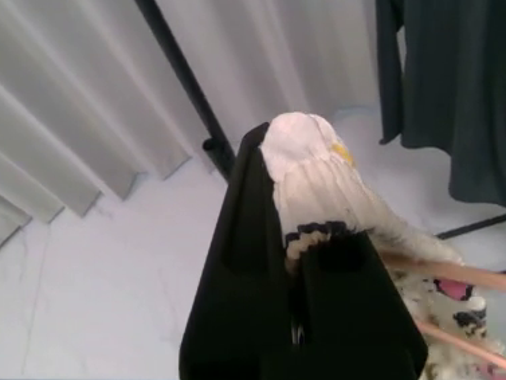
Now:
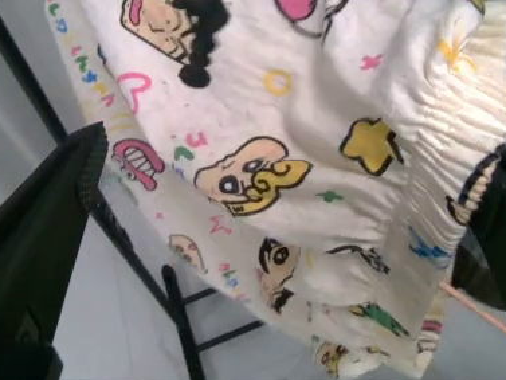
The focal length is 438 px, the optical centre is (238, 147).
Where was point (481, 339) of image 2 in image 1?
out of view
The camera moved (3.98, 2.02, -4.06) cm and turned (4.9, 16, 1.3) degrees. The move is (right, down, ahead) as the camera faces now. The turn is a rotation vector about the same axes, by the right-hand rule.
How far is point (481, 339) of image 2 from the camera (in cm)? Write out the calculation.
Same point in image 1: out of view, so can't triangulate
Estimated depth ≈ 111.5 cm
